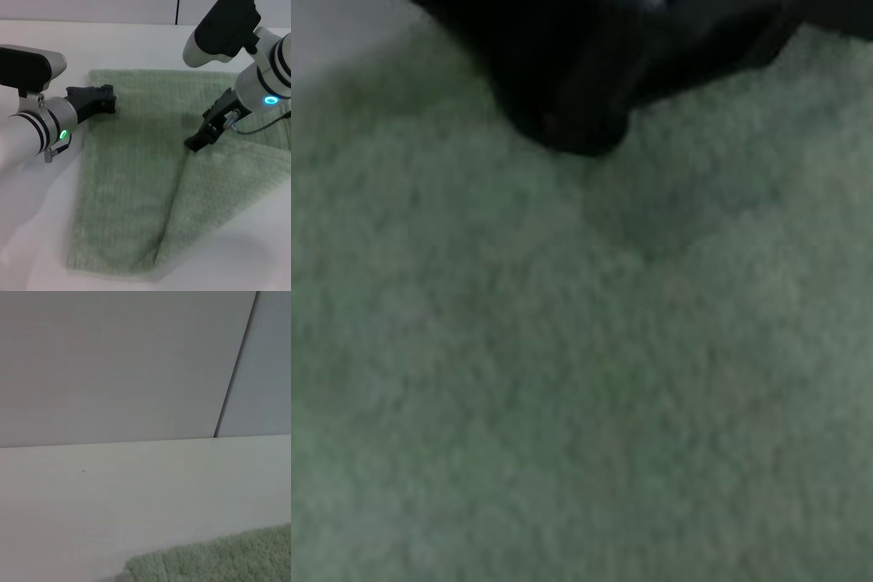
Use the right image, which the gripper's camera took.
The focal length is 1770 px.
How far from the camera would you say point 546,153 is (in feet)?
0.865

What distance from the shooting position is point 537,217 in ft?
0.851

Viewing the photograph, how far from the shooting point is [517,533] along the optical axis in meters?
0.238

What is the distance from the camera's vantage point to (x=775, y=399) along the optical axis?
0.814ft

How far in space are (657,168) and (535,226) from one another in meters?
0.021

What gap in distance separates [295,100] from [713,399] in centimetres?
7.7

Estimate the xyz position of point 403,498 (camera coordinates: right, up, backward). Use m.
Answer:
(-0.024, -0.028, -0.239)

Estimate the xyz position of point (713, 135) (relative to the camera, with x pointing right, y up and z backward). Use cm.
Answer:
(2.0, 2.3, -26.6)

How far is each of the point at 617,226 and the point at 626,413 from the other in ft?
0.097

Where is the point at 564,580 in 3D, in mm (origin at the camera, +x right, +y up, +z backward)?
(-2, -39, -235)

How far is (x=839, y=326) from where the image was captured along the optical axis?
0.253 metres

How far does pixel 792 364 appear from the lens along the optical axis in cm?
25.0

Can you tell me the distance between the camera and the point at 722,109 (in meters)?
0.269

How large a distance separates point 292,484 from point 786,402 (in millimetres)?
69

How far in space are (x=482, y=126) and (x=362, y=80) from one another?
0.064 ft

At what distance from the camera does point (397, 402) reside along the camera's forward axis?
0.245 meters

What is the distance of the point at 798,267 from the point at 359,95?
0.070 meters

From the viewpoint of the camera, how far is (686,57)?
0.771ft
